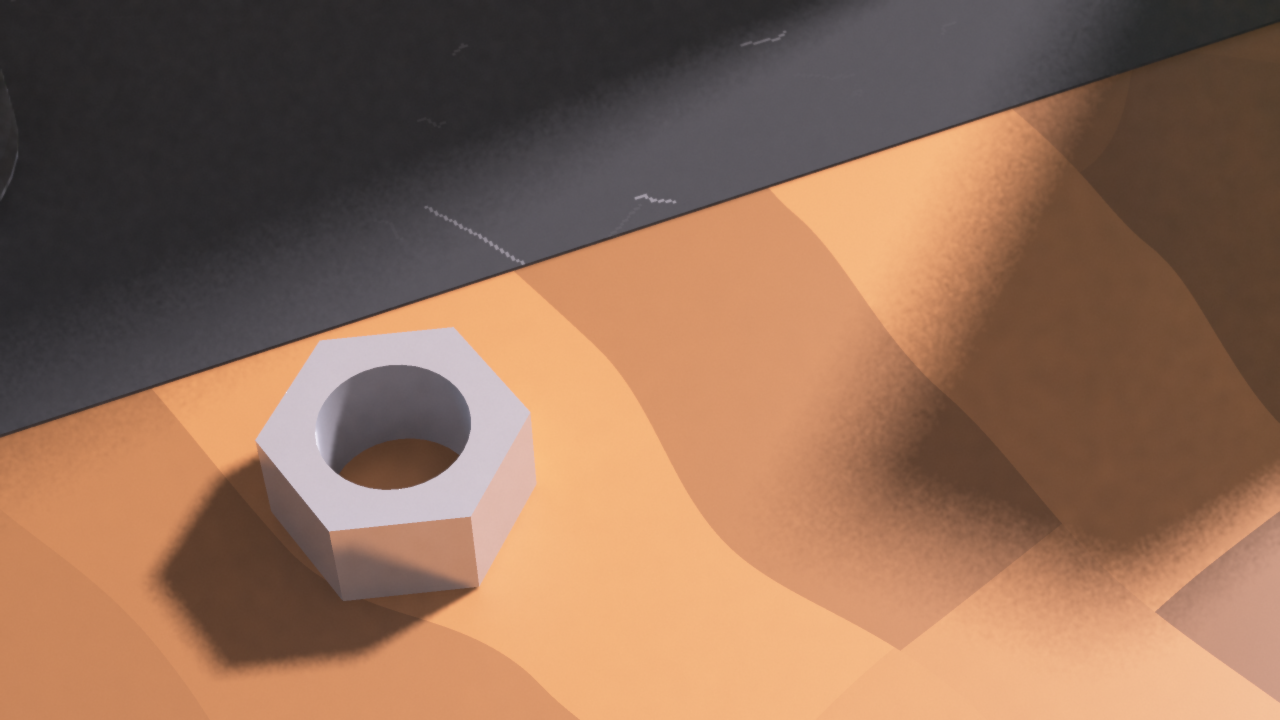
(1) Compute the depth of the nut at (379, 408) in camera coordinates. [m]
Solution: 0.359 meters
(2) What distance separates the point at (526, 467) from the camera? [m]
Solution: 0.353 meters
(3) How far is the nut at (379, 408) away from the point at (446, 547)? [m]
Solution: 0.027 meters
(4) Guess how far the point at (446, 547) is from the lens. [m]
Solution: 0.341 meters
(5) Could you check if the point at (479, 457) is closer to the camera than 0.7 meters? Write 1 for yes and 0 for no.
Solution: 1
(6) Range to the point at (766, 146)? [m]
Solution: 0.398 meters
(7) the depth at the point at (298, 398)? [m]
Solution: 0.349 meters
